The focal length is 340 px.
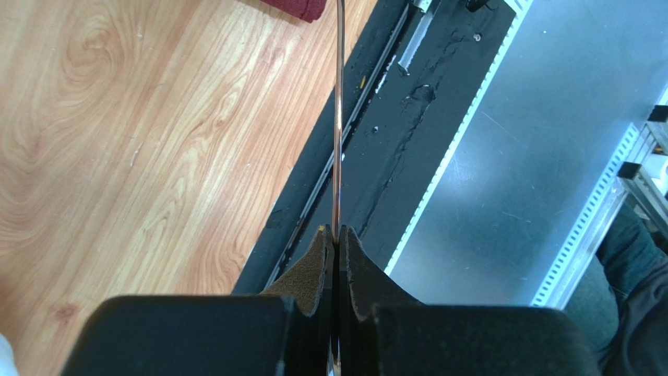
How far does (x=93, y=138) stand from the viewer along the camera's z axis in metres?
0.23

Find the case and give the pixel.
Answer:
(296, 7)

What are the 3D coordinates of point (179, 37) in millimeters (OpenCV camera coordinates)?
(-114, -110, 240)

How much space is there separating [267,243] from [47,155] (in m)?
0.18

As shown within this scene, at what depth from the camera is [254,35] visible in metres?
0.26

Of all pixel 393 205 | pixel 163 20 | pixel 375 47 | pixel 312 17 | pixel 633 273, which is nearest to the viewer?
pixel 163 20

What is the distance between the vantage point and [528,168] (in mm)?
465

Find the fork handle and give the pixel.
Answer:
(338, 117)

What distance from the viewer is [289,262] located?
335mm

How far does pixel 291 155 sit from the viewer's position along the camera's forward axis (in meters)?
0.30

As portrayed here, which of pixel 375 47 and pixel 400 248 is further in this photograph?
pixel 400 248

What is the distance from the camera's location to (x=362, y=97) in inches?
12.80

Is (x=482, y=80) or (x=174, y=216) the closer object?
(x=174, y=216)

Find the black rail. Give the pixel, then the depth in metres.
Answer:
(376,125), 0.335 metres

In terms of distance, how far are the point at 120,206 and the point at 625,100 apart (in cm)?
70.0

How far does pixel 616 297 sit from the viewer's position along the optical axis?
805mm

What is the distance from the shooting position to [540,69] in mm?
419

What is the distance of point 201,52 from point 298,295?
0.23 metres

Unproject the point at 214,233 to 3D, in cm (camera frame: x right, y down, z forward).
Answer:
(-10.8, 3.6, 29.3)

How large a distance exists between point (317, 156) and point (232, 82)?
0.334ft
